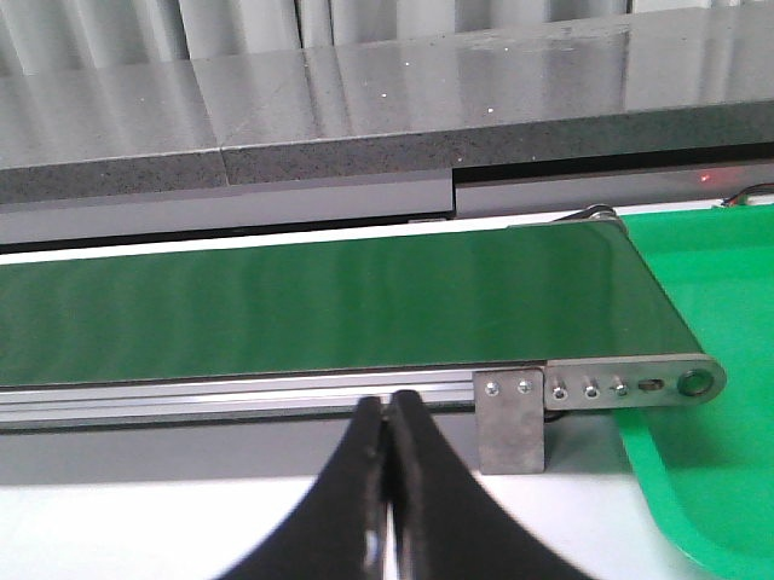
the green tray at pixel (703, 459) horizontal side vs hand = right
the green tray at pixel (703, 459) along-axis distance ahead of gripper (metres) = 0.16
gripper line to the green tray at pixel (703, 459), vertical (wrist cam) (metres; positive means up) = -0.13
